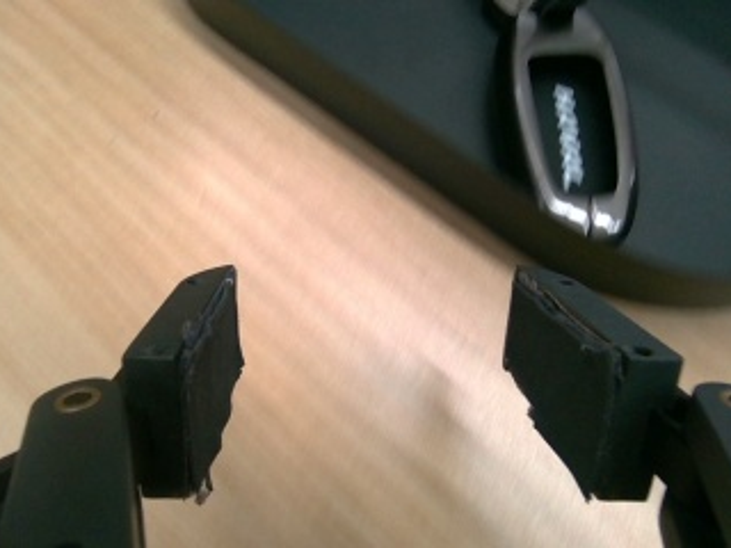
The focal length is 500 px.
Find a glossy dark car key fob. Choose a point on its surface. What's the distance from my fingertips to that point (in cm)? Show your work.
Where the fingertips would meet: at (369, 302), depth: about 11.2 cm
Glossy dark car key fob: at (565, 97), depth: about 16.5 cm
Forward = object depth - fingertip depth = 16.5 - 11.2 = 5.3 cm
Right of the fingertips: about 7.0 cm
Down from the fingertips: about -6.6 cm
Total distance = sqrt(forward^2 + right^2 + down^2) = sqrt(5.3^2 + 7.0^2 + (-6.6)^2) = 11.0 cm
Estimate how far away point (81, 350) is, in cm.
15.8
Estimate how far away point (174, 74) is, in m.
0.196
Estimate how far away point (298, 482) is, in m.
0.141
